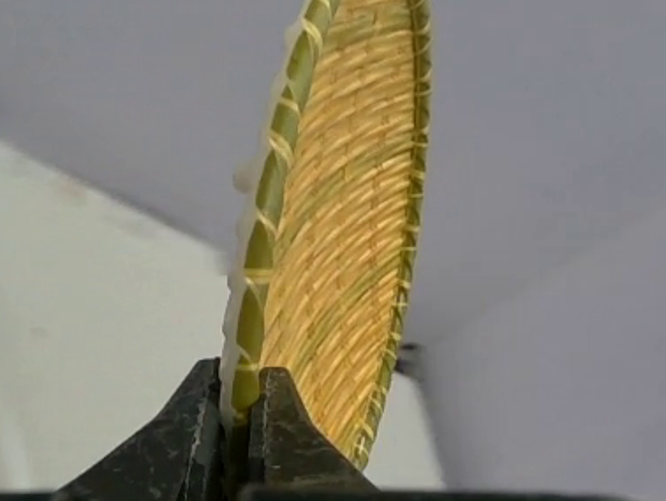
Operator: Which sits in front relative to the camera, point (547, 318) or point (342, 348)?
Robot: point (342, 348)
Operator: What's the as-the-crow-flies distance from point (547, 318) to point (578, 18)?
Robot: About 0.43 meters, straight-line.
Operator: Could you figure out which of point (155, 258) and point (635, 205) is farther away?
Robot: Point (635, 205) lies farther out.
Operator: How much farther off is point (453, 468) than point (578, 18)?
Robot: It's 0.28 meters farther away.
Operator: Is point (164, 320) at less than 0.3 meters from the camera?
Robot: No.
Operator: Give the 3D distance separating point (453, 468) and point (342, 348).
Robot: Estimated: 0.84 meters.
